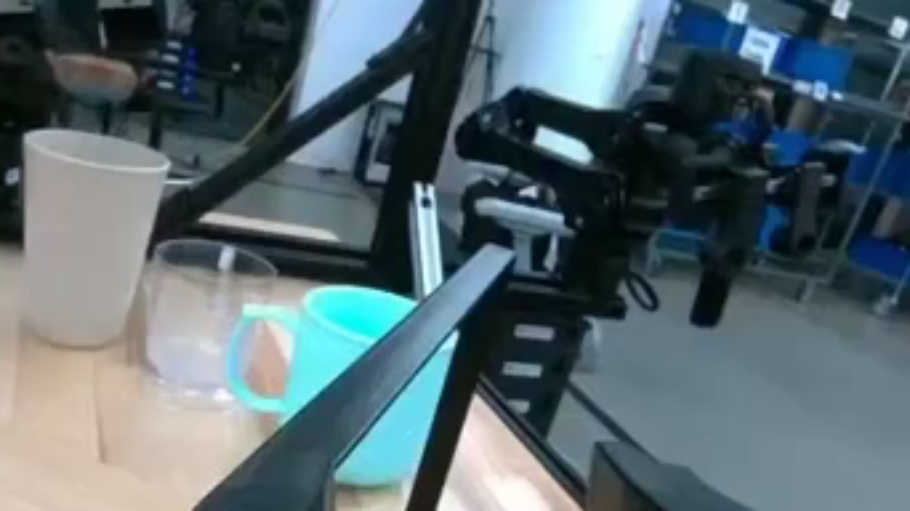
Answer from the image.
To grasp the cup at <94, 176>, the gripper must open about 7.3 centimetres.
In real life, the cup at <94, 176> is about 13.8 centimetres long.
